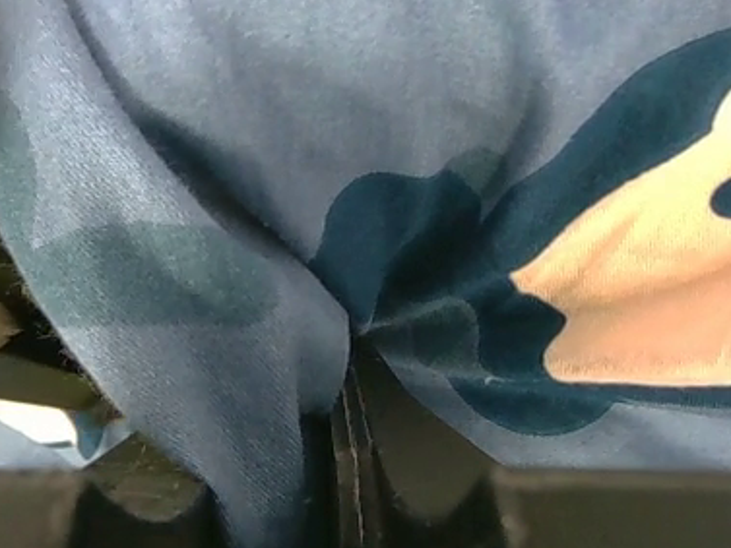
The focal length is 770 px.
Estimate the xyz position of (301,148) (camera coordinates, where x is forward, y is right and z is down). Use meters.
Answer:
(0.101, -0.009, -0.017)

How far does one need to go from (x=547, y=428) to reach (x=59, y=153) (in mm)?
109

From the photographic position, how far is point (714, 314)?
12.2 cm

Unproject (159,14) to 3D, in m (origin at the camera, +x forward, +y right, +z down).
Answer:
(0.087, -0.024, -0.031)

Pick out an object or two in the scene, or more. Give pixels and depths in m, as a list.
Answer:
- pillowcase (365, 8): 0.091 m

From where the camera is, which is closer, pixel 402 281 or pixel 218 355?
pixel 218 355

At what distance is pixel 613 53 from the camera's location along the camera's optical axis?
0.313ft

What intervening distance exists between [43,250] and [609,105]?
0.072m

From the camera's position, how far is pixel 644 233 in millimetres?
113

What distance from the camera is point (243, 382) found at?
0.287 feet

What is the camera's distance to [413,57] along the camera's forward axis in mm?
95

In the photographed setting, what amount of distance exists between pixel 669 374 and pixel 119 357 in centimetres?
8.8

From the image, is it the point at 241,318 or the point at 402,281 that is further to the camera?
the point at 402,281

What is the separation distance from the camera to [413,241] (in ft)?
0.386

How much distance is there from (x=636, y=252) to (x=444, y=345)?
37mm

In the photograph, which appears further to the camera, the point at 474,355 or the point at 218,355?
the point at 474,355

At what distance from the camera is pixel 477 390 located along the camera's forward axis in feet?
0.476

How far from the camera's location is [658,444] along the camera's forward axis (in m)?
0.153
